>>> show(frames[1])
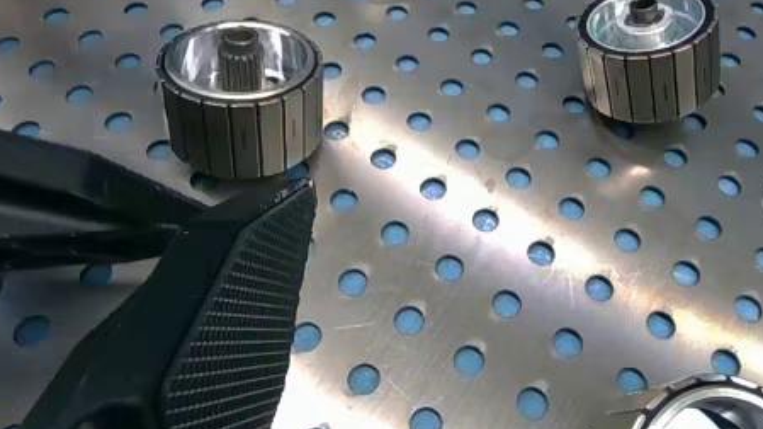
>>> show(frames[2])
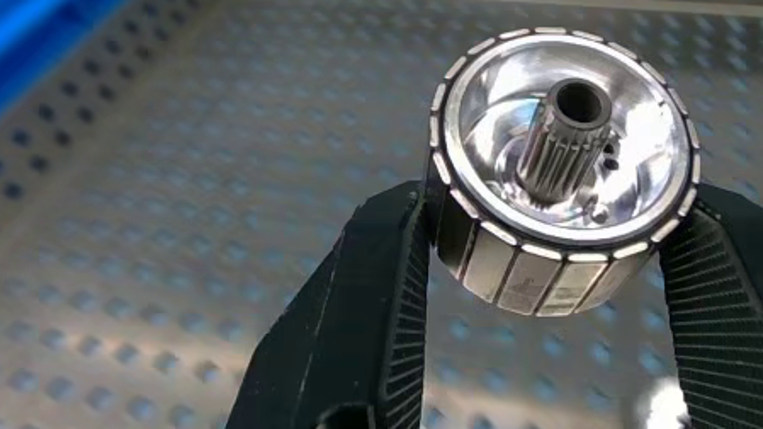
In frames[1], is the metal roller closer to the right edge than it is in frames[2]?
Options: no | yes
no

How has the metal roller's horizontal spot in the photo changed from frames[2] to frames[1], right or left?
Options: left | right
left

